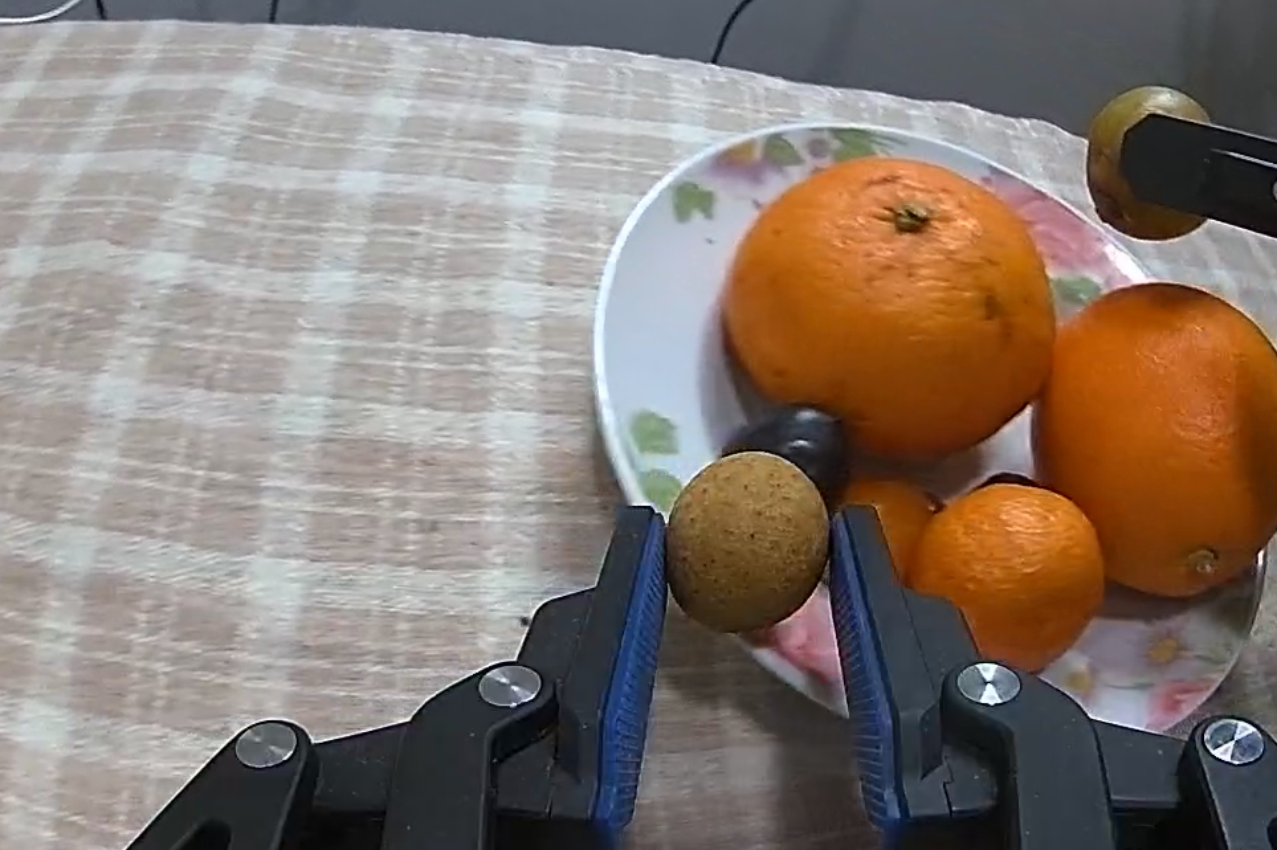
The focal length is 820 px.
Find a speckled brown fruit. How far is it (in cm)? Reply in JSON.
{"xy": [746, 526], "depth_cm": 11.2}
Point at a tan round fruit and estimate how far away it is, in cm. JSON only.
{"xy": [1113, 197], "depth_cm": 16.3}
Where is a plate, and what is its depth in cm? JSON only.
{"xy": [1150, 657], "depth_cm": 15.1}
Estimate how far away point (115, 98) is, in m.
0.194
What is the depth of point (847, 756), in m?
0.145
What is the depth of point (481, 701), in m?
0.074
